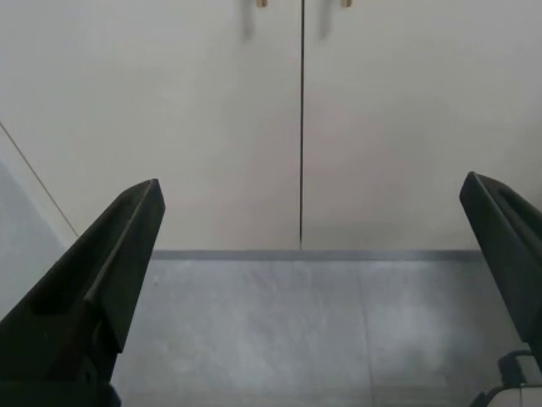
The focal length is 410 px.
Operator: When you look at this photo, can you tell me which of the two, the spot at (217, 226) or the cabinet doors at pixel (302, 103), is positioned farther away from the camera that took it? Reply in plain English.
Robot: Between the cabinet doors at pixel (302, 103) and the spot at (217, 226), the one that lies farther from the camera is the spot at (217, 226).
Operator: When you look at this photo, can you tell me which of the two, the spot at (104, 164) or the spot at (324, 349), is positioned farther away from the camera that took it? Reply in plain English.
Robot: Between the spot at (324, 349) and the spot at (104, 164), the one that lies farther from the camera is the spot at (324, 349).
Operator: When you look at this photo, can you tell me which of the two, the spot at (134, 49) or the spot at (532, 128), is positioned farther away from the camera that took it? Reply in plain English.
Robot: Between the spot at (532, 128) and the spot at (134, 49), the one that lies farther from the camera is the spot at (532, 128).
